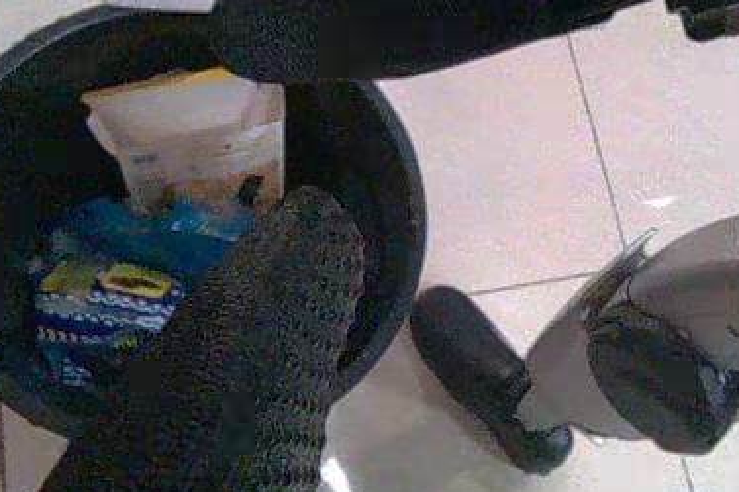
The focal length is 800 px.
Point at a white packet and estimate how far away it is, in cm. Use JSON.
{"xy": [193, 144], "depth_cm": 50.5}
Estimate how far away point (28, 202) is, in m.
0.481
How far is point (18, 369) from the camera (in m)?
0.406
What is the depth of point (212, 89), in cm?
49.3
